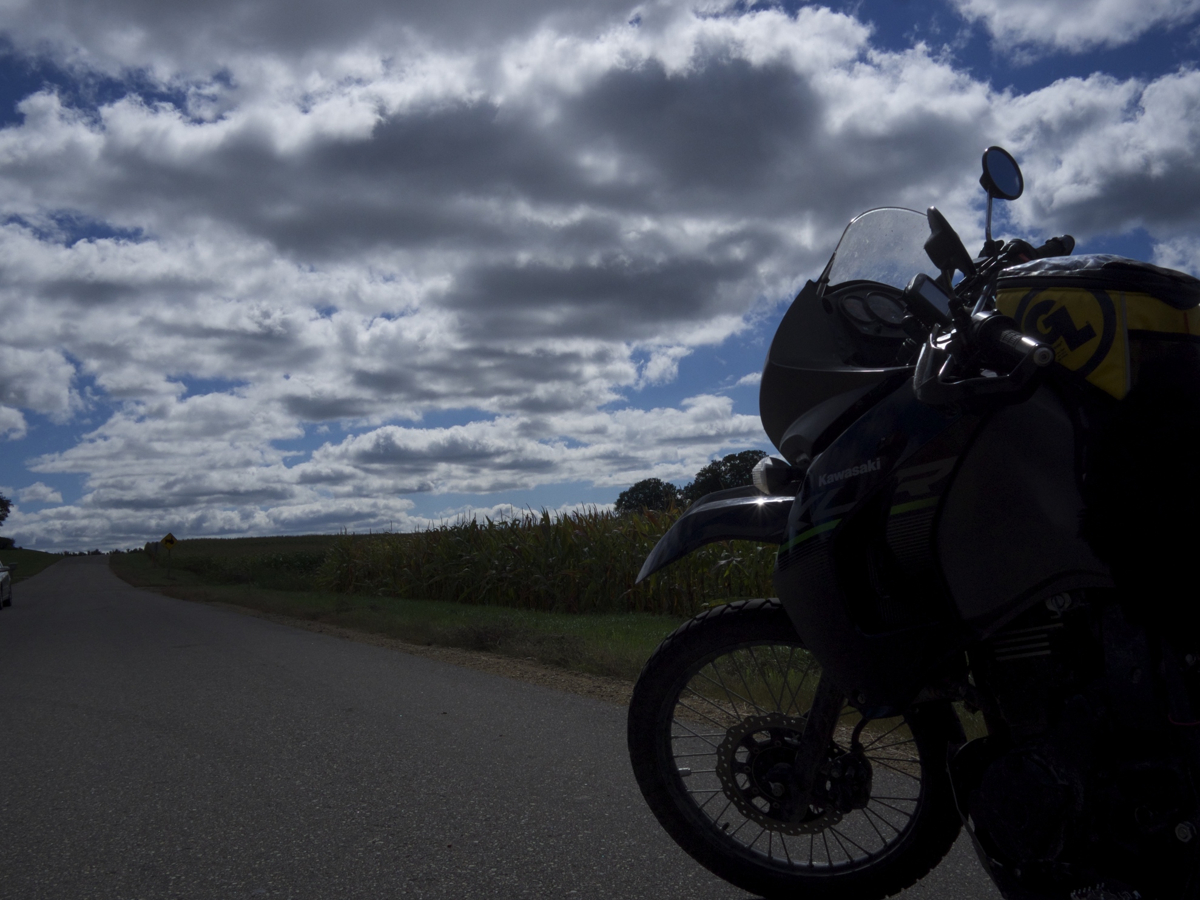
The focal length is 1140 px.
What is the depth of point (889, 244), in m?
1.941
